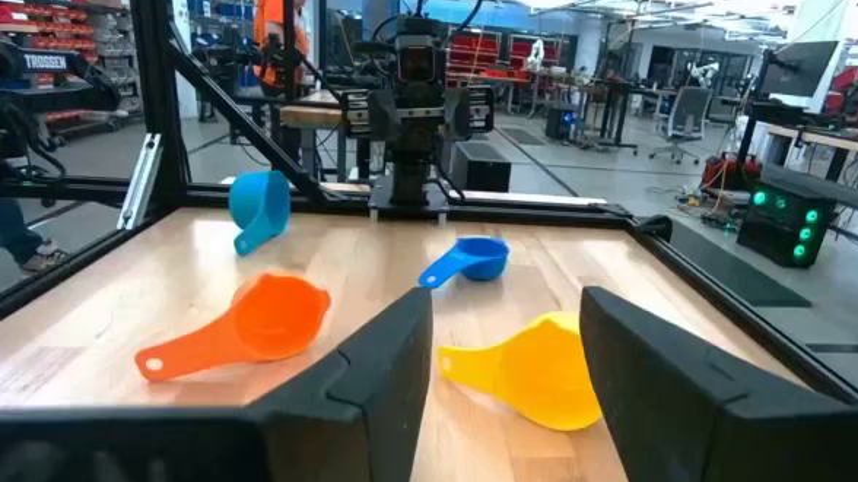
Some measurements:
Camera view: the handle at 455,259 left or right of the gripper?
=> left
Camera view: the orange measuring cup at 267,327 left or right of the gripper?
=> left
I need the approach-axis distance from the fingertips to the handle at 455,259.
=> around 0.40 meters
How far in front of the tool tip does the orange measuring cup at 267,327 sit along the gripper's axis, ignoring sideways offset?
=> around 0.24 meters
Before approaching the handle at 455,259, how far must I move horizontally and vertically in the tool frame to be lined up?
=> left by 0.02 meters; down by 0.16 meters
